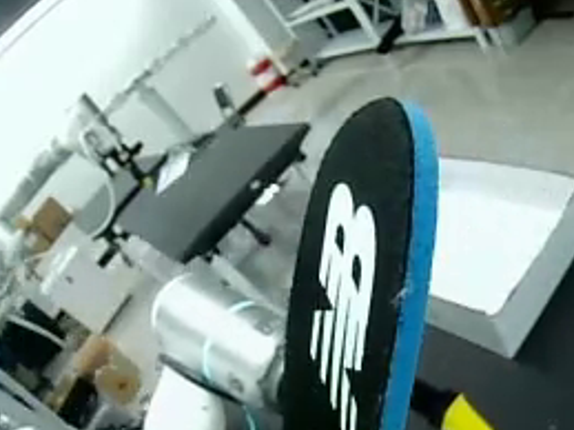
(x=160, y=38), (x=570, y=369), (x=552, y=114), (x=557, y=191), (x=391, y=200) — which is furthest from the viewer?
(x=160, y=38)

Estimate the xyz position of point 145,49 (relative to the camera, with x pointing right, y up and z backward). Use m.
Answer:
(-1.457, 1.723, -4.441)

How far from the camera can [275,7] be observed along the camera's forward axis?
476.1cm

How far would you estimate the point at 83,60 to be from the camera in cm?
415.5

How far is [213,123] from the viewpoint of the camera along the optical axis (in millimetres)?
5052

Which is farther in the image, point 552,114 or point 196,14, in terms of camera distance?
point 196,14

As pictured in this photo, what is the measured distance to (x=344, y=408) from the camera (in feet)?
0.375

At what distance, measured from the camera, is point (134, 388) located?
101.18 inches

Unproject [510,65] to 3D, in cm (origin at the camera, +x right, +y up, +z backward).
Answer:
(142.1, 108.2, -280.3)

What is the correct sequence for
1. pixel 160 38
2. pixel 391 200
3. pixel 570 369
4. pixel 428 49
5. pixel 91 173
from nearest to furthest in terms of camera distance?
pixel 391 200 < pixel 570 369 < pixel 428 49 < pixel 91 173 < pixel 160 38

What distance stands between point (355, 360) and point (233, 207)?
1.573m

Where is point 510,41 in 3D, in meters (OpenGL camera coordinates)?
(1.516, 1.348, -2.976)

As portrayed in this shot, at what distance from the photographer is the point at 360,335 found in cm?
11.0

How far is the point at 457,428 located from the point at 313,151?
3.282 m

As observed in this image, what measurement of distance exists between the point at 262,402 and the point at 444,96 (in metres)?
2.939

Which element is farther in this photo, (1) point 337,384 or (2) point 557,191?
(2) point 557,191

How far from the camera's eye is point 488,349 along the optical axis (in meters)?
0.618

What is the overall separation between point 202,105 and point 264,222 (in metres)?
2.322

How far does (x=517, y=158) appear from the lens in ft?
6.888

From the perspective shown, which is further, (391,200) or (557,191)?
(557,191)

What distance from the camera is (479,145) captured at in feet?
7.714

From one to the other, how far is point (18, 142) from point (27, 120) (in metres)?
0.219

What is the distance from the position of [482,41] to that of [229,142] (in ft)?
7.062
